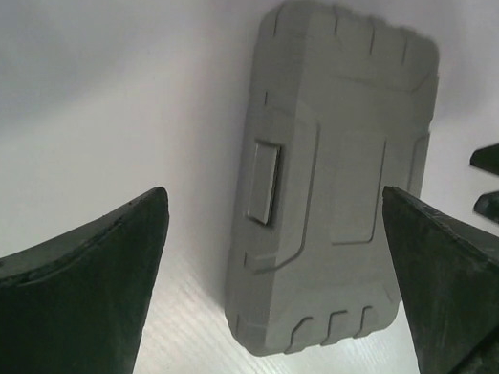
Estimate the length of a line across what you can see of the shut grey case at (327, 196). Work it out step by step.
Actual span ≈ 19.3 cm
Opposite edges: (307, 347), (353, 13)
Span in pixels = √((353 − 307)² + (347 − 13)²) = 337 px
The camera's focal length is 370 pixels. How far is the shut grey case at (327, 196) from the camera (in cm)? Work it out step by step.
Depth = focal length × actual span ÷ span in pixels = 370 × 19.3 ÷ 337 = 21.2 cm
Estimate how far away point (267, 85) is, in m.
0.199
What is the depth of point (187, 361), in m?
0.232
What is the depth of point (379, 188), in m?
0.226
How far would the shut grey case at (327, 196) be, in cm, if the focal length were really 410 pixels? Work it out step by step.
Depth = focal length × actual span ÷ span in pixels = 410 × 19.3 ÷ 337 = 23.5 cm
